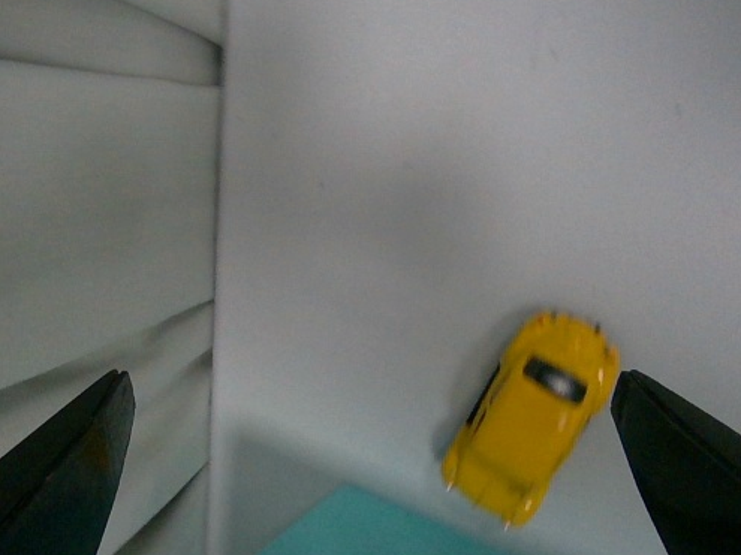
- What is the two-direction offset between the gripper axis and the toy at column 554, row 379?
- right 9.1 centimeters / down 9.8 centimeters
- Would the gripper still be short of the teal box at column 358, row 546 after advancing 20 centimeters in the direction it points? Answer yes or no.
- no
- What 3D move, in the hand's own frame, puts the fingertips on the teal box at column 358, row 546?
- right 1.6 centimeters / down 20.5 centimeters / forward 10.3 centimeters
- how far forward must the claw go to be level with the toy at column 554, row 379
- 10.6 centimeters
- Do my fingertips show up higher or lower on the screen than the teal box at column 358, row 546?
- higher
